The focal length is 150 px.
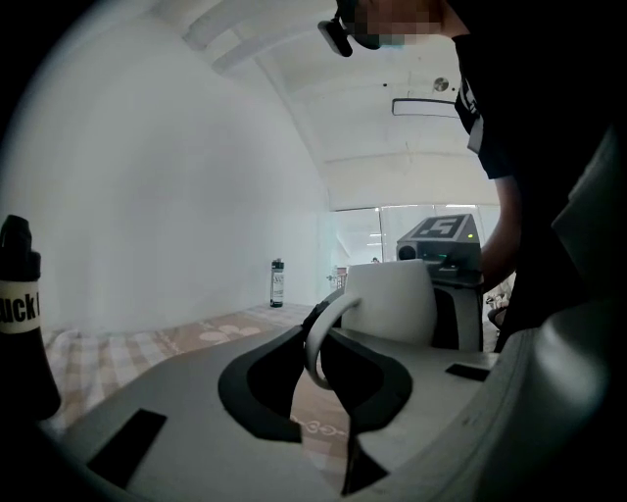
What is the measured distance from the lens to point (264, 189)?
2.640ft

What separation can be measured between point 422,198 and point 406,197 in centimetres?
28.8

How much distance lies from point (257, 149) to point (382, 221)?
2.258 m

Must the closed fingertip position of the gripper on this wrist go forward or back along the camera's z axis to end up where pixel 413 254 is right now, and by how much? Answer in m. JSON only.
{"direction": "forward", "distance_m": 0.025}

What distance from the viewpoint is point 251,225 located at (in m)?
0.708

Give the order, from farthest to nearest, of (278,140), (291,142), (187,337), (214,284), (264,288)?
(291,142) > (278,140) > (264,288) > (214,284) > (187,337)

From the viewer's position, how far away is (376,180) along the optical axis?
2.138m

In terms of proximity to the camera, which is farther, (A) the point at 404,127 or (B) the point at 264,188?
(A) the point at 404,127

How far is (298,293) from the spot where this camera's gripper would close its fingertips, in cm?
109.8

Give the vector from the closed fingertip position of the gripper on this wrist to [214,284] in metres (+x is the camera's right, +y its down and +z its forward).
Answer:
(-0.385, 0.078, 0.385)

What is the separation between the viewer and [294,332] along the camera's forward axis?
88 millimetres

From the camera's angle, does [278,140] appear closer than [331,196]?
Yes

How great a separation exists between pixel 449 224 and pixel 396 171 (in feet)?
8.472

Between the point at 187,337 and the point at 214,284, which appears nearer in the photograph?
the point at 187,337

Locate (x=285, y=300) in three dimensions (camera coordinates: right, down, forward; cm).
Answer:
(-19.0, 34.6, 98.1)

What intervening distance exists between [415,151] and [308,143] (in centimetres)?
183.5

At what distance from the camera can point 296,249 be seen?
1172 mm

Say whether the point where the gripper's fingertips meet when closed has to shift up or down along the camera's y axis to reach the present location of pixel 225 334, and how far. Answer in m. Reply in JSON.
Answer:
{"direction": "down", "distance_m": 0.188}

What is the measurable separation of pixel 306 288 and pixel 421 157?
8.888ft

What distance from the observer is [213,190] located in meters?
0.492

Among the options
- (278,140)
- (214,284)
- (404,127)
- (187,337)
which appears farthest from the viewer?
(404,127)

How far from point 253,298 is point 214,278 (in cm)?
24.9

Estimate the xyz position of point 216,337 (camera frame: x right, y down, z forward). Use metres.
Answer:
(-0.262, 0.236, 0.322)

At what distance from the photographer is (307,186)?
4.729 ft

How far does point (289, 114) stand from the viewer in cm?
110.4

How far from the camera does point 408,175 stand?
2.004 m

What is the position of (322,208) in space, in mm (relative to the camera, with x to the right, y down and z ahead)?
(127, -552, 1880)
